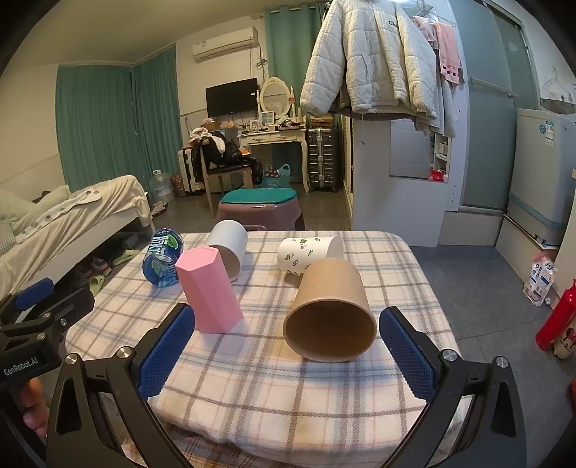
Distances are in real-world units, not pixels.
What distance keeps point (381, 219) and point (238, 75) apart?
2.533 metres

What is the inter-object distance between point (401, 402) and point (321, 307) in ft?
0.494

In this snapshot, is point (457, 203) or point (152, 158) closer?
point (457, 203)

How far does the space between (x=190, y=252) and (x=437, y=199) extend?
4.503 feet

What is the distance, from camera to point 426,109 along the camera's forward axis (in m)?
0.674

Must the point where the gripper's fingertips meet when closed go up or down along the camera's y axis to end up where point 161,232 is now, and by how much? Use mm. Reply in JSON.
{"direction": "up", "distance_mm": 54}

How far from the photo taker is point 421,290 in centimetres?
27.6

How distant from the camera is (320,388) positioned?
0.178 m

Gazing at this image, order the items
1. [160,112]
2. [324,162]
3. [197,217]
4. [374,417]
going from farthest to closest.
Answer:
[160,112] > [324,162] > [197,217] > [374,417]

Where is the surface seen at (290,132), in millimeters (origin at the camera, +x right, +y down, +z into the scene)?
(27, -1158, 2150)

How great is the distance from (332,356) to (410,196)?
121.0 centimetres

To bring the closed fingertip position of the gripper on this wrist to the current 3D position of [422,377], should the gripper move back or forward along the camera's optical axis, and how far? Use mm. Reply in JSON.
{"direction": "back", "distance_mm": 71}

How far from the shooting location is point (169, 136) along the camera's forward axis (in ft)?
9.360

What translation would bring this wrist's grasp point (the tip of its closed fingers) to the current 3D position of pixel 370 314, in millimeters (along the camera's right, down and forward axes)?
(68, 25, 41)

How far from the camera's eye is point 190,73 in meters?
2.283

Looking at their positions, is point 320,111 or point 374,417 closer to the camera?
point 374,417

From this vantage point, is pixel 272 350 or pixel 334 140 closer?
pixel 272 350

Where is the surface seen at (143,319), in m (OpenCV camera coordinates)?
(-0.215, 0.116, 0.264)

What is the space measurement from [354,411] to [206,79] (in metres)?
3.426

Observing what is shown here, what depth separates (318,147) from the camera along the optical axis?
2.156 metres

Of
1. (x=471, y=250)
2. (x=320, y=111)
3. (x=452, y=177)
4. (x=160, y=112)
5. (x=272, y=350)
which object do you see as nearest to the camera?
(x=272, y=350)

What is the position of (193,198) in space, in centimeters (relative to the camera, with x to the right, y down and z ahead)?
(-122.4, -55.6, 266.4)

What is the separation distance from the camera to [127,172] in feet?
9.178

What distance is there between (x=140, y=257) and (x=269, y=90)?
2.594m

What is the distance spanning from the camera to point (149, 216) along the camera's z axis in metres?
1.621

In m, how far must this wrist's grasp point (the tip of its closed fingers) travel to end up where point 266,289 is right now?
0.196

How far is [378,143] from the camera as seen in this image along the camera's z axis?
1036mm
